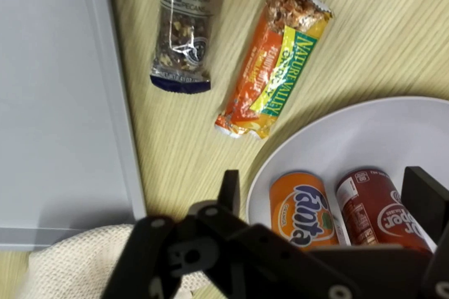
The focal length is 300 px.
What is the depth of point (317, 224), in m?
0.247
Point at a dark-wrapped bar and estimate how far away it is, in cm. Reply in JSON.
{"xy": [185, 46], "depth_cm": 20.8}
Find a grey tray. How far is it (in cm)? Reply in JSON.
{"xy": [57, 104], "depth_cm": 24.7}
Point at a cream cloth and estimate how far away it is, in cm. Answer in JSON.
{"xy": [78, 266], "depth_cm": 29.4}
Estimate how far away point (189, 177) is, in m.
0.303
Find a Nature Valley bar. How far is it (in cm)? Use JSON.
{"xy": [274, 74], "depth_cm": 21.7}
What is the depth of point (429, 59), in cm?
24.2
